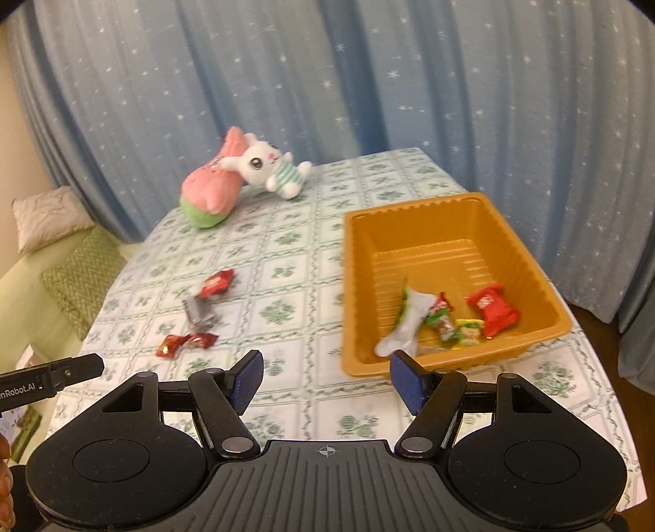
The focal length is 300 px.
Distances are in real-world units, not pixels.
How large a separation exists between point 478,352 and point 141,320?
531 millimetres

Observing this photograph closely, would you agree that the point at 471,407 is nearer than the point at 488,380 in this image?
Yes

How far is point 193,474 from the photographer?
0.150 feet

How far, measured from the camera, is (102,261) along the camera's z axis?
3.722ft

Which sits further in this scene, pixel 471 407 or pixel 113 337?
pixel 113 337

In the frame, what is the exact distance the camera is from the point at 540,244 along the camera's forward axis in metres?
0.838

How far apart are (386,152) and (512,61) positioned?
468mm

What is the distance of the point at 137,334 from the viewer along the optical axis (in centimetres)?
46.1

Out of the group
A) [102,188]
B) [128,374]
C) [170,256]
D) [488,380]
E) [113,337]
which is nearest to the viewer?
[488,380]

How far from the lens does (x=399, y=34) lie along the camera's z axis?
58.3 centimetres

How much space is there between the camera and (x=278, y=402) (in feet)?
1.019

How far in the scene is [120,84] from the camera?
79.5 centimetres

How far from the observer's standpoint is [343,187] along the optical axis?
0.660m

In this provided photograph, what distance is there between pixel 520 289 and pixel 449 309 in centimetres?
8.7

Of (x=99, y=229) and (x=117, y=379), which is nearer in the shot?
(x=117, y=379)

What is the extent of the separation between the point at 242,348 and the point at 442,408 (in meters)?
0.346

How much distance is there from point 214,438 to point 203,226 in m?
0.679

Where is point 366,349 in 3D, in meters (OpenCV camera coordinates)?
(0.038, 0.063, 0.287)

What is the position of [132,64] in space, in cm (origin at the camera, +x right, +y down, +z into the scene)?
(-70.2, -79.5, 72.9)

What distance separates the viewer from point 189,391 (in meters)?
0.083

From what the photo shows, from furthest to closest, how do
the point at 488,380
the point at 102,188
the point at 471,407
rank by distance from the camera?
the point at 102,188
the point at 488,380
the point at 471,407

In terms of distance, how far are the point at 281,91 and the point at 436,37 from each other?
484 mm

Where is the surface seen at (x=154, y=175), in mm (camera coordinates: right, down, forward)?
(-718, -451, 1086)
